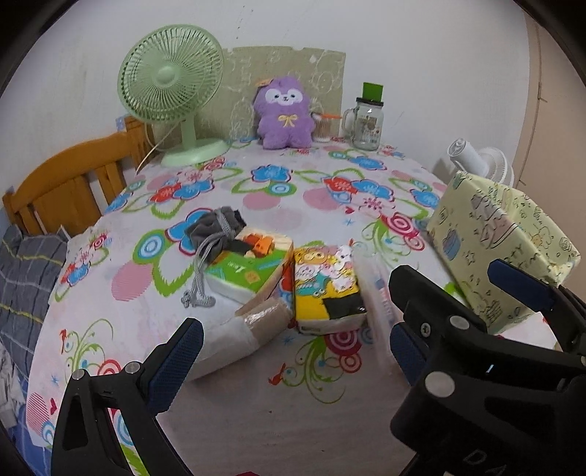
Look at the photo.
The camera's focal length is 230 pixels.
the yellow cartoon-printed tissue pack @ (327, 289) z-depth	0.17 m
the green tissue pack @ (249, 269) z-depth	0.18 m
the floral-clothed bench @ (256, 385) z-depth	0.14 m
